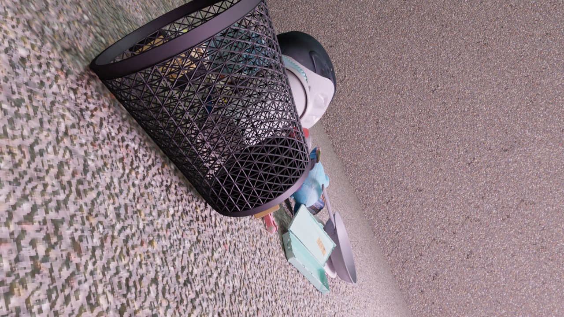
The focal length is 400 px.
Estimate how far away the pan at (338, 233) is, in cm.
104.8
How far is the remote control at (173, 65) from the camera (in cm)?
63.7
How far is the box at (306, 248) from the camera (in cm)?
89.7
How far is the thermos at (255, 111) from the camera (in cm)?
75.6
